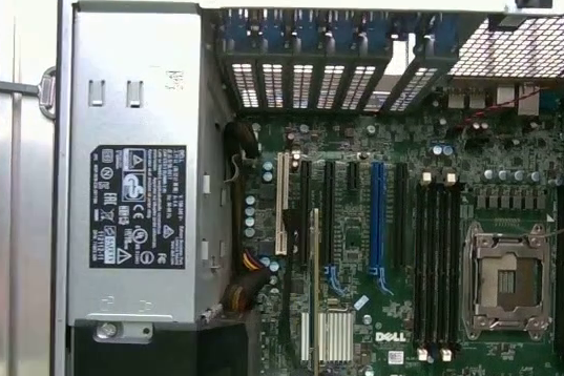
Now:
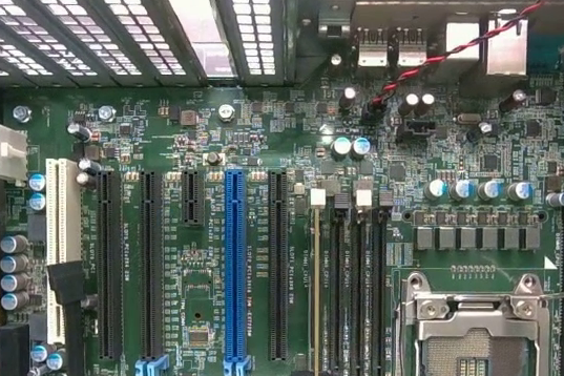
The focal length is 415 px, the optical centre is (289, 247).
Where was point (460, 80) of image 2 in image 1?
[501, 115]
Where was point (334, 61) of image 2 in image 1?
[434, 104]
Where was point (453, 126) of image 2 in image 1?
[496, 141]
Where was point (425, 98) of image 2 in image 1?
[483, 125]
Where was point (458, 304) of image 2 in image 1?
[499, 239]
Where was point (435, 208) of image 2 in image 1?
[486, 186]
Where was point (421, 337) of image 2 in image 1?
[478, 257]
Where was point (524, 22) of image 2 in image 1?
[537, 87]
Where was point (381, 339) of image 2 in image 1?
[456, 258]
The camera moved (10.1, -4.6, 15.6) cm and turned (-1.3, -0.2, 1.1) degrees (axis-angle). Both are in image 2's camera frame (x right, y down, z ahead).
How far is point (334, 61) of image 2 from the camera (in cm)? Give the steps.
In image 1: (434, 104)
Lens distortion: small
Without the rotation = (434, 104) rotated by (1.3, 0.2, -1.1) degrees = (434, 90)
Disparity in x = 434 - 334 = 100 px
Pixels from centre = 434 - 289 = 145 px
Depth = (focal length * move right - pixels from centre * move ahead) / disparity = (415 * 10.1 - 145 * 15.6) / 100 = (4191.5 - 2262) / 100 = 1929.5 / 100 = 19.3 cm
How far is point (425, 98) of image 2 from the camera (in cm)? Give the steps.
In image 1: (483, 125)
Lens distortion: small
Without the rotation = (483, 125) rotated by (1.3, 0.2, -1.1) degrees = (484, 111)
Disparity in x = 484 - 425 = 59 px
Pixels from centre = 484 - 289 = 195 px
Depth = (focal length * move right - pixels from centre * move ahead) / disparity = (415 * 10.1 - 195 * 15.6) / 59 = (4191.5 - 3042) / 59 = 1149.5 / 59 = 19.5 cm
